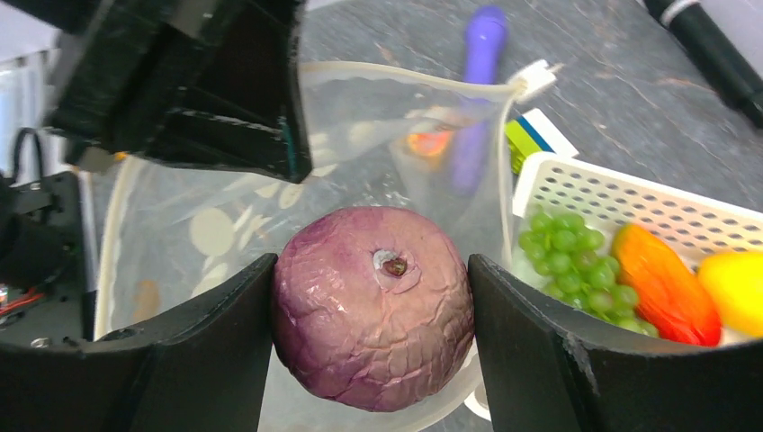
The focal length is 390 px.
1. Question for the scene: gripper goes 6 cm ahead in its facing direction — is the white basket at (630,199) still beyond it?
Yes
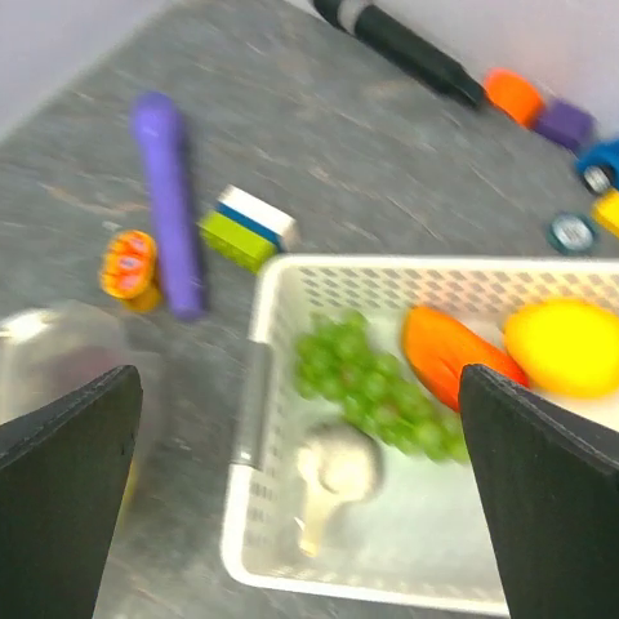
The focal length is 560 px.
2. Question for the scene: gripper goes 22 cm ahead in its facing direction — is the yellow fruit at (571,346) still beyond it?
No
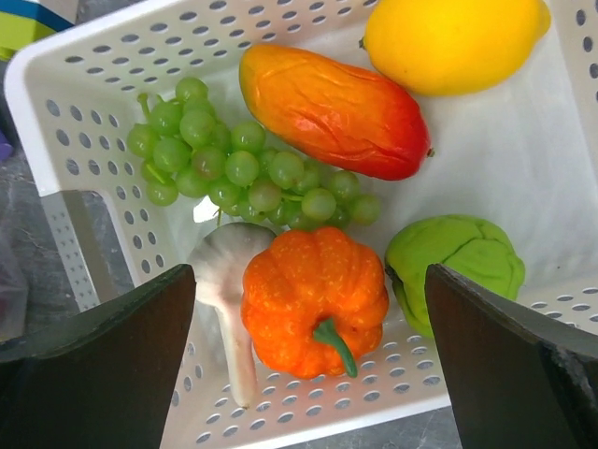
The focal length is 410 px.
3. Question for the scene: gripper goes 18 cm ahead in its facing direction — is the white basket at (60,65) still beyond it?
No
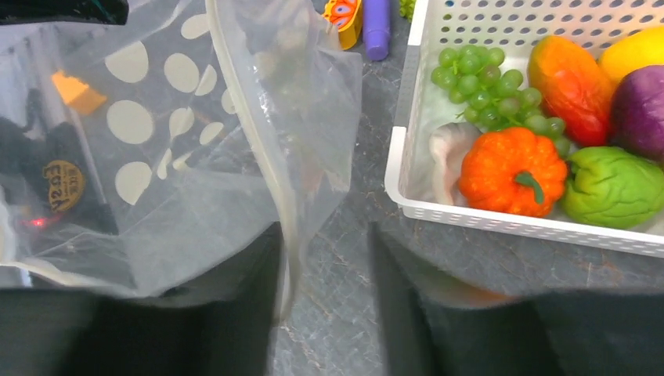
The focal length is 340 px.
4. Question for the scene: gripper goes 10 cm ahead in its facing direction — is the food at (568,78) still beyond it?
Yes
